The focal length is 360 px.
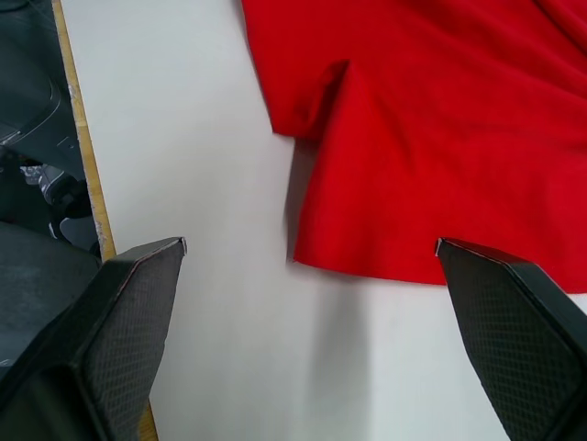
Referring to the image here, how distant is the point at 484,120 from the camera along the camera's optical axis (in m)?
0.193

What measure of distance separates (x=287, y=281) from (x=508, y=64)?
0.675ft

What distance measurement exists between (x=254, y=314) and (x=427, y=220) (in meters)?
0.083

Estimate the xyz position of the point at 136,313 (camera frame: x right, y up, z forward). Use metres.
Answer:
(-0.031, -0.019, 0.070)

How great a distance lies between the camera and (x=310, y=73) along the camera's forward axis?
18.3 cm

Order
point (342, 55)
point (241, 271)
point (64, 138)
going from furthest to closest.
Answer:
point (64, 138)
point (342, 55)
point (241, 271)

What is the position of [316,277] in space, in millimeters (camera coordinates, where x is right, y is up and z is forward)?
(8, -22, 136)

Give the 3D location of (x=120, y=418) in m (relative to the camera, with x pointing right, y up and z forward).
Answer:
(-0.031, -0.036, 0.064)

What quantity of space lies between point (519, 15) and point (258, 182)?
0.788 feet

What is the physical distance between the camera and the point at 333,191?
0.142 m

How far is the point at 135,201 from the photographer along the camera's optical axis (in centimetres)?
13.5

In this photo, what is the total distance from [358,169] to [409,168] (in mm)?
28

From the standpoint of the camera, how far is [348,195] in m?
0.146

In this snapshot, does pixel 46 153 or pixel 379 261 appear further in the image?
pixel 46 153

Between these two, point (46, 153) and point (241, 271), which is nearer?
point (241, 271)

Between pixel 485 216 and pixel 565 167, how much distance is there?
6.4cm

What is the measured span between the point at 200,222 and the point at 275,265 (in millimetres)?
33

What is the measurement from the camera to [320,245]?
0.439ft

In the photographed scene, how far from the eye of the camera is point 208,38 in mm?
185

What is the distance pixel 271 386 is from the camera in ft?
0.383

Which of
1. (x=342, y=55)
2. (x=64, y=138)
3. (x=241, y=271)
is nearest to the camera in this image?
(x=241, y=271)

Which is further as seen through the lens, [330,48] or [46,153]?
[46,153]

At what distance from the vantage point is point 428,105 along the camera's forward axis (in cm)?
19.1
